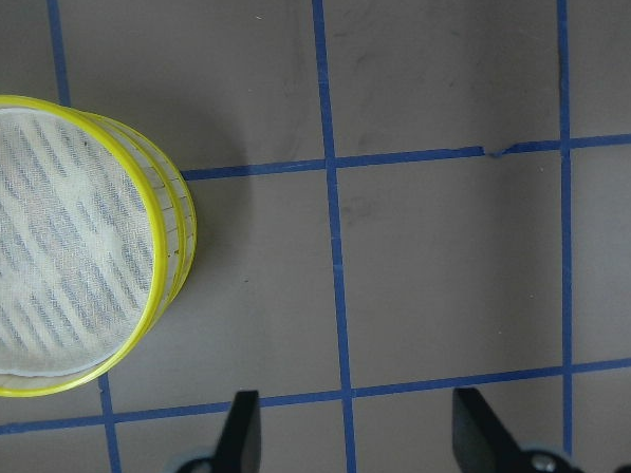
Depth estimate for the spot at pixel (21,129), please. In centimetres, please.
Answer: 37.3 centimetres
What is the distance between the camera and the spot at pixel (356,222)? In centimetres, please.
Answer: 48.6 centimetres
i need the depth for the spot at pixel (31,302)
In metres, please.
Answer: 0.394 metres
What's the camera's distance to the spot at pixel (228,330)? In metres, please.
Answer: 0.495 metres
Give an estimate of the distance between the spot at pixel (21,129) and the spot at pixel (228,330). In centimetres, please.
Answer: 25.4 centimetres
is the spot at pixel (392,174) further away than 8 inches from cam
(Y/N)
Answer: Y
